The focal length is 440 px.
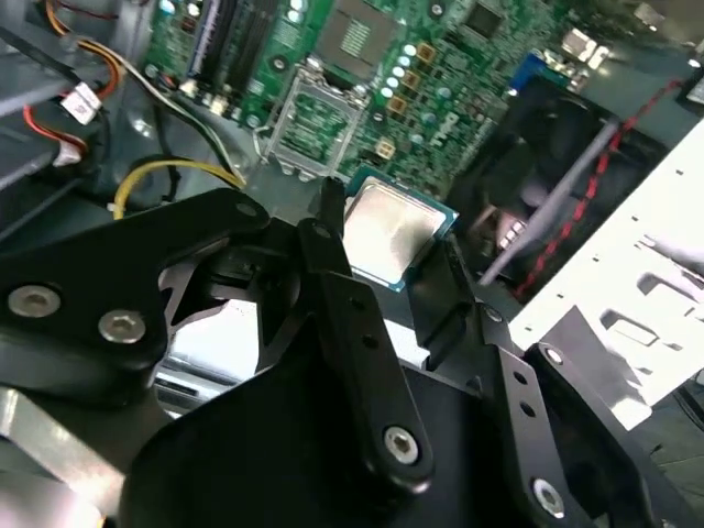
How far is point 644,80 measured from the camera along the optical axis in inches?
8.20

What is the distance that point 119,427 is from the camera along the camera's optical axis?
0.202 feet

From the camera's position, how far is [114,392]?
6.2 centimetres

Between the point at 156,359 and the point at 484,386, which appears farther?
the point at 484,386

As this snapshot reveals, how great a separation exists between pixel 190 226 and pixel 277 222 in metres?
0.028

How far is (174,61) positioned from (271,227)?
9.19 inches

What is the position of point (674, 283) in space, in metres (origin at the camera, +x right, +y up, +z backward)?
(0.296, -0.020, -0.393)

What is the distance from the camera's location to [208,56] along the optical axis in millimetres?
276

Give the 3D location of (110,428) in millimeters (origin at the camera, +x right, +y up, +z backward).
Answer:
(-34, -24, -61)

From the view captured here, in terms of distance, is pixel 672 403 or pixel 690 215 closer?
pixel 690 215

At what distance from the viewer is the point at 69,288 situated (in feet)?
0.217

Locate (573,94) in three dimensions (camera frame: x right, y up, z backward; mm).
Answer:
(110, 83, -213)

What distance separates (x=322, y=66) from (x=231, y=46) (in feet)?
0.196

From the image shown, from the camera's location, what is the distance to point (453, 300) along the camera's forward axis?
127mm

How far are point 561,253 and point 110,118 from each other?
0.309 m

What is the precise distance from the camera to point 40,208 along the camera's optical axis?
27.2 centimetres

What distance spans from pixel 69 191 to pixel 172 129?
0.307 feet

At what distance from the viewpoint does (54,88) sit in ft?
0.717

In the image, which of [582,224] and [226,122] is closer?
[582,224]

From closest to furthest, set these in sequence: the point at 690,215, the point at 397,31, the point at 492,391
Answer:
1. the point at 492,391
2. the point at 397,31
3. the point at 690,215

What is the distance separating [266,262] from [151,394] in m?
0.044

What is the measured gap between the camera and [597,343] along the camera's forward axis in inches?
12.72

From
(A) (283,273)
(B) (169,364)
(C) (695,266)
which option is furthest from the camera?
(C) (695,266)
